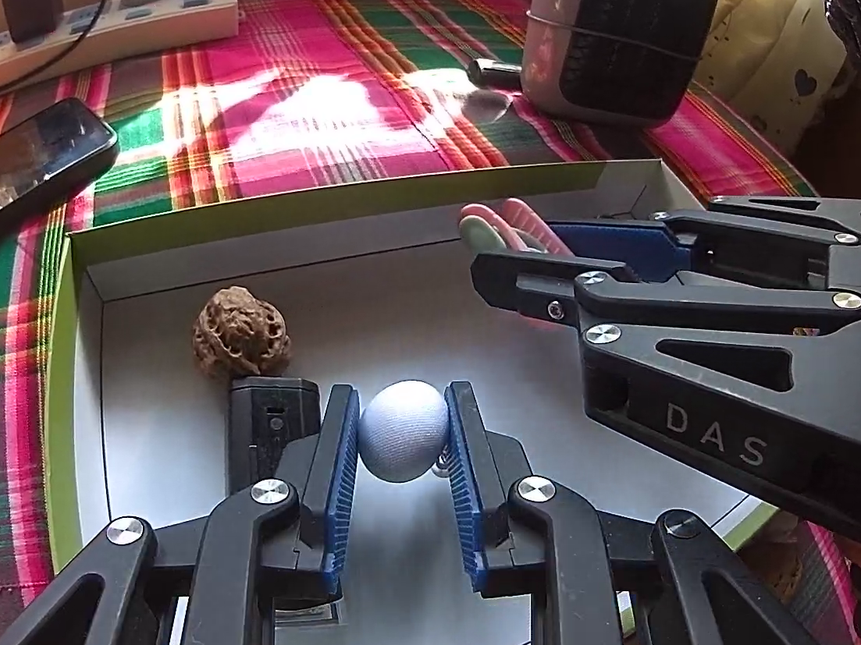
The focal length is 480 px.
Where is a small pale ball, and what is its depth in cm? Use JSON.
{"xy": [403, 430], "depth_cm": 10.4}
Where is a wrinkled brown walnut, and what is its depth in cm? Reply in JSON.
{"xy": [241, 333], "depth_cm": 12.1}
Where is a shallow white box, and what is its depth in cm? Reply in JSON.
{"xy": [275, 207], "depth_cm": 14.6}
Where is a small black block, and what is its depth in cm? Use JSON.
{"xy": [275, 421], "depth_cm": 11.4}
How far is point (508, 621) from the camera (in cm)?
10.4
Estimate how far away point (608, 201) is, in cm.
20.3
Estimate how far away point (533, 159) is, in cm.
23.9
